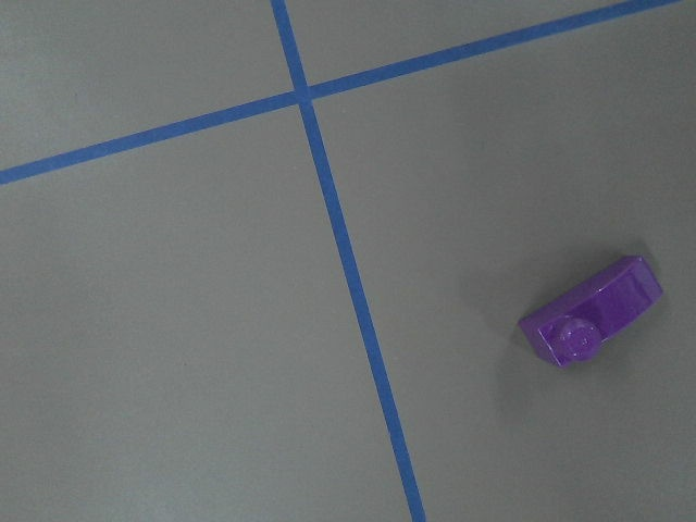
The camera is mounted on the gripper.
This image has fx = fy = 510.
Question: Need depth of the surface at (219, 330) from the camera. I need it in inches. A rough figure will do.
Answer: I'd say 15 inches.

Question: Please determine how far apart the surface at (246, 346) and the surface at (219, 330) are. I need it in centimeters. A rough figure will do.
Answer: Best guess: 2 centimeters.

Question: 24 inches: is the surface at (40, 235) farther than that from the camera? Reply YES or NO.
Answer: NO

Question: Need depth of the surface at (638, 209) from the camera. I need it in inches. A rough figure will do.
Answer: Close to 15 inches.

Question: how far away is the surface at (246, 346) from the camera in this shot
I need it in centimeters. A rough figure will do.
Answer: Roughly 37 centimeters from the viewpoint.

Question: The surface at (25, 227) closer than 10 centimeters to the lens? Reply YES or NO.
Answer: NO

